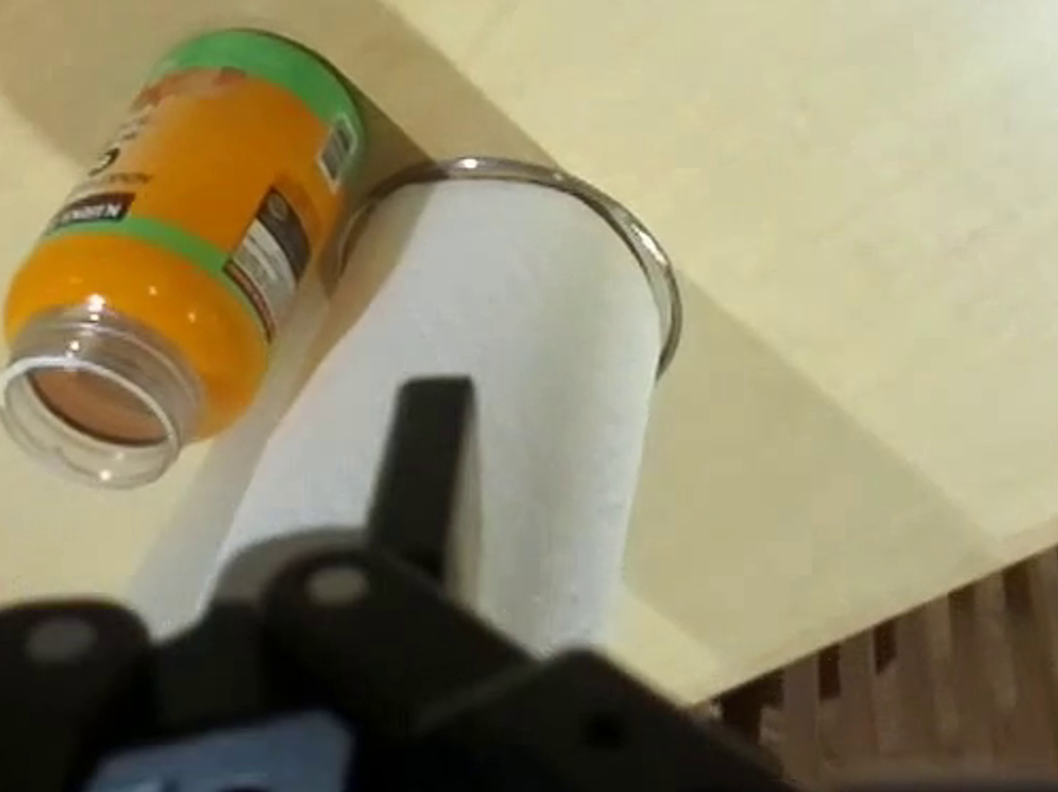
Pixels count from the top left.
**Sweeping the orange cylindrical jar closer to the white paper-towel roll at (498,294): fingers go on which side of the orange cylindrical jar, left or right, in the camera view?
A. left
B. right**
A. left

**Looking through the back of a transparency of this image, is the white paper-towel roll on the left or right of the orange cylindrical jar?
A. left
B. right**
A. left

